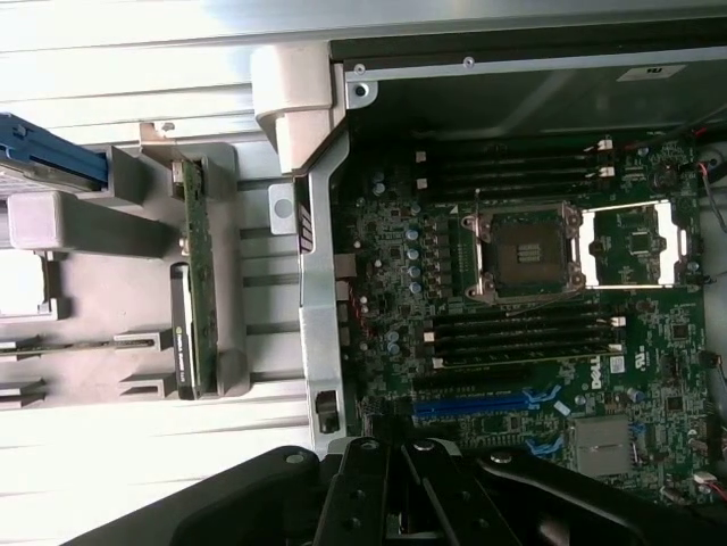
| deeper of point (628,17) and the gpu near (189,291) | Point (628,17) |
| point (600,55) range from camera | 8 inches |
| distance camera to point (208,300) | 13 inches |
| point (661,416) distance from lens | 14 inches |
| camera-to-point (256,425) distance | 15 inches |
